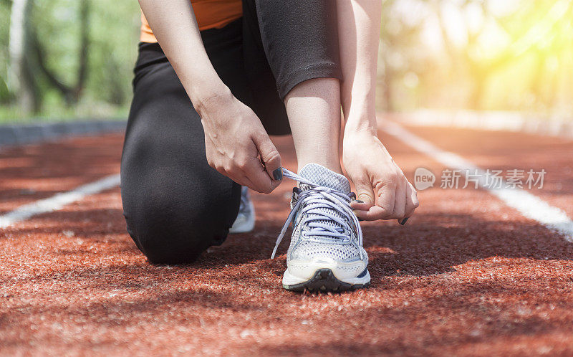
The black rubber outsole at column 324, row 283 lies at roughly 0.949 m from the camera.
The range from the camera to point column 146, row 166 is 1.097 m.
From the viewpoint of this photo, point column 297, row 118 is 1.027 m away.
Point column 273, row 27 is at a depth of 1.053 m.
